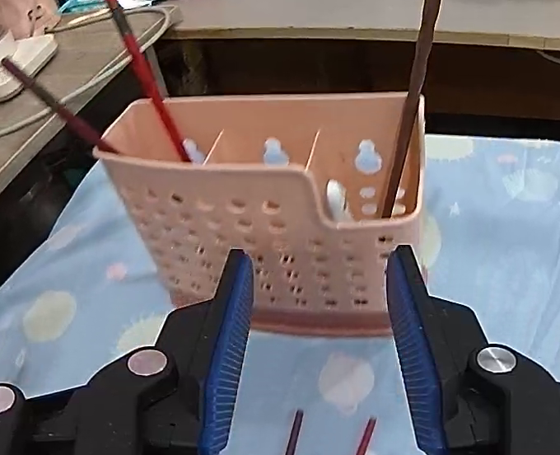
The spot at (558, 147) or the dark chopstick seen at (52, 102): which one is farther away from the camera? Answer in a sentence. Given the spot at (558, 147) and the dark chopstick seen at (52, 102), the farther one from the lens is the spot at (558, 147).
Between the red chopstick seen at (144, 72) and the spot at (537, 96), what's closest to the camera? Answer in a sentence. Looking at the red chopstick seen at (144, 72) and the spot at (537, 96), what sits nearer the lens is the red chopstick seen at (144, 72).
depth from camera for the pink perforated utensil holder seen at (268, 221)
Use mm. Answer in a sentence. Looking through the camera, the pink perforated utensil holder seen at (268, 221) is about 272 millimeters away.
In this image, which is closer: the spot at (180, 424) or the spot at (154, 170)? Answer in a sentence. In the depth comparison of the spot at (180, 424) and the spot at (154, 170), the closer one is the spot at (180, 424).
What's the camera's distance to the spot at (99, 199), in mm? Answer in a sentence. From the lens, the spot at (99, 199) is about 481 millimeters away.
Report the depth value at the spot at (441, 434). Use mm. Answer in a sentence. Along the camera's viewing axis, the spot at (441, 434) is 71 millimeters out.
